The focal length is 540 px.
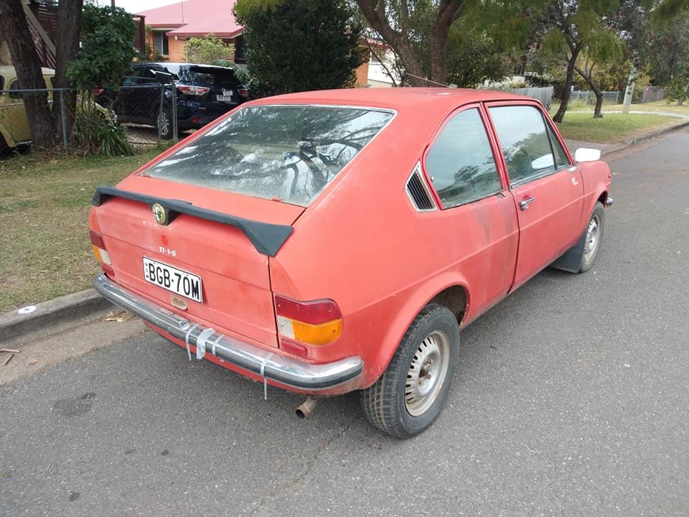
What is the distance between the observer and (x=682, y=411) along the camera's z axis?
119 inches

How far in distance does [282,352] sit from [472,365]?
1.62 m

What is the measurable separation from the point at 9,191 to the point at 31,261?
284 cm

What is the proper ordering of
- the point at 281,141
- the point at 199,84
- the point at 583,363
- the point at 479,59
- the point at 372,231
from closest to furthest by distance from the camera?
the point at 372,231, the point at 281,141, the point at 583,363, the point at 199,84, the point at 479,59

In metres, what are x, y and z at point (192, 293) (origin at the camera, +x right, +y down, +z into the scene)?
(-0.71, 0.16, 2.54)

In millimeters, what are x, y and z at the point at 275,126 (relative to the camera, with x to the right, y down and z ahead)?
(-399, -763, 3119)

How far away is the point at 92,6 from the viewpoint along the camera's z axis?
8.57m

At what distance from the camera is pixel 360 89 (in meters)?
3.53

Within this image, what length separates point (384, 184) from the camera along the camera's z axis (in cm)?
246

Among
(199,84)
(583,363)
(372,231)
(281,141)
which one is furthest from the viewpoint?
(199,84)

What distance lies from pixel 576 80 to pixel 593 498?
3832cm

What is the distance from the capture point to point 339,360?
7.39 feet

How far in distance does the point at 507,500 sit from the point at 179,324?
5.56ft

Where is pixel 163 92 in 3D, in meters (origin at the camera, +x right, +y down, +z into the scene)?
(-3.38, -3.10, 10.10)

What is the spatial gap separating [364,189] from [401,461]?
4.30 feet

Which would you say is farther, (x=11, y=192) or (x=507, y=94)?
(x=11, y=192)

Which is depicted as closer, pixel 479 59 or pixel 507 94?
pixel 507 94

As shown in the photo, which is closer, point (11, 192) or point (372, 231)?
point (372, 231)

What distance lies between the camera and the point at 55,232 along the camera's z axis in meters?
5.24

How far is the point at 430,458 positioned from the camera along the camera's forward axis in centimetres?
263

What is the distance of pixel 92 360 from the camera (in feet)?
11.2

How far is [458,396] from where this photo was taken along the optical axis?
10.3ft

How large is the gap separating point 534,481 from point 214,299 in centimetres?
169
